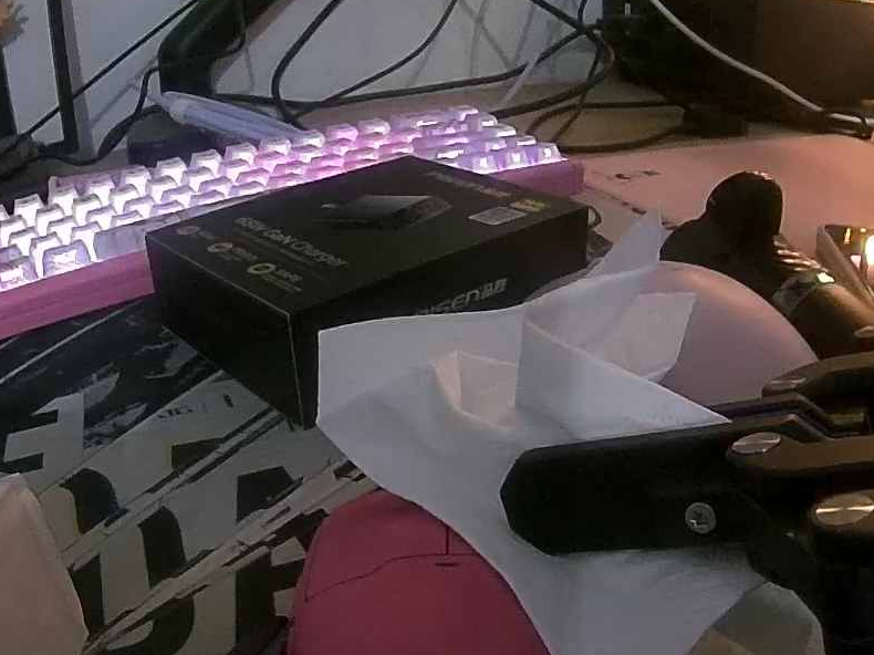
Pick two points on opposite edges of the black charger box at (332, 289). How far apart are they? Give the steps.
Actual size ≈ 14.8 cm
Edge pixels: (188, 342), (576, 201)
Size in pixels = √((576 − 188)² + (342 − 201)²) = 413 px
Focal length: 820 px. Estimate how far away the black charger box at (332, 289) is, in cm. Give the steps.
Depth = focal length × actual size / size in pixels = 820 × 14.8 / 413 = 29.4 cm
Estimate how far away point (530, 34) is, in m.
0.680
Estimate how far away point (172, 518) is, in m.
0.210
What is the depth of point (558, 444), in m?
0.125
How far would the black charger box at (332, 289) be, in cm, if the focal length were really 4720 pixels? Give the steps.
Depth = focal length × actual size / size in pixels = 4720 × 14.8 / 413 = 169.1 cm
